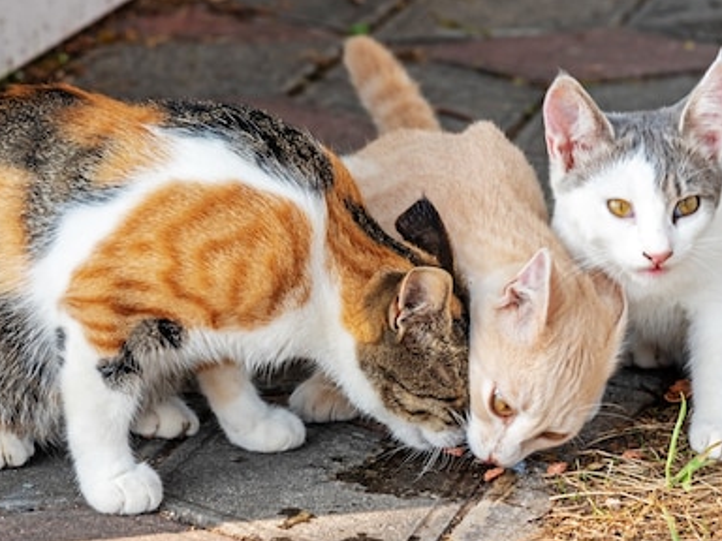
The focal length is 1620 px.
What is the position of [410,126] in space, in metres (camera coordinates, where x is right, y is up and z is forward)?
(0.14, 0.39, 4.46)

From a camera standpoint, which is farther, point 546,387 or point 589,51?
point 589,51

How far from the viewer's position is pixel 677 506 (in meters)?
3.46

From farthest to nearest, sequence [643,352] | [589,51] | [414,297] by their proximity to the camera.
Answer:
1. [589,51]
2. [643,352]
3. [414,297]

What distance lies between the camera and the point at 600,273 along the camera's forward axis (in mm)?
3725

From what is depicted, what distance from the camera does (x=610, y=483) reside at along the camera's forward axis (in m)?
3.57

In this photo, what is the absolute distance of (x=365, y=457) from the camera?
3.75 meters

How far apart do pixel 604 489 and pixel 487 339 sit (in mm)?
433

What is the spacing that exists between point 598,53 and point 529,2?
560mm

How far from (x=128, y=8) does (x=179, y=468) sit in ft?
9.47

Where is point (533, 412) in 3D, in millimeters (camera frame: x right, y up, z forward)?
(366, -302, 3451)

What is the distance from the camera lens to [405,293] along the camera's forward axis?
10.9ft

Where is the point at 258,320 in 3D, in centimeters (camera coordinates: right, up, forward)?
(-21, -10, 339)

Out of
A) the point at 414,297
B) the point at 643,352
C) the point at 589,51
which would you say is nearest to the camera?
the point at 414,297

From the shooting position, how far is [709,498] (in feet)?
11.5

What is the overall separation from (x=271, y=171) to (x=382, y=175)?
60cm

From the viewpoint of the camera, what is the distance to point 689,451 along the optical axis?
3.72 metres

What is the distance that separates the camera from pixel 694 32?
599cm

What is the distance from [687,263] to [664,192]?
0.23m

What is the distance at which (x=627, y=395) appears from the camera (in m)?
4.06

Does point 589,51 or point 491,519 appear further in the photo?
point 589,51

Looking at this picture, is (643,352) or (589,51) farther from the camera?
(589,51)

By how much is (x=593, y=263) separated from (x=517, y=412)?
0.45 metres
